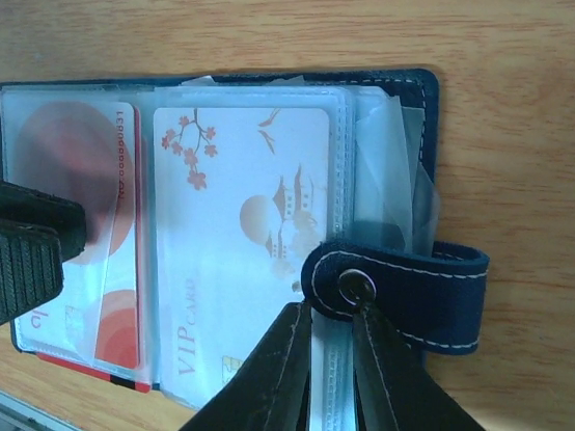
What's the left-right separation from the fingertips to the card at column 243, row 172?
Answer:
Left by 0.023m.
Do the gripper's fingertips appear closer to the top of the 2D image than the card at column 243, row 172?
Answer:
No.
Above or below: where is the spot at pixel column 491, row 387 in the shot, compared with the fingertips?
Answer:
Below.
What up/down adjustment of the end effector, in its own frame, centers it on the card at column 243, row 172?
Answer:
Up by 0.028m.
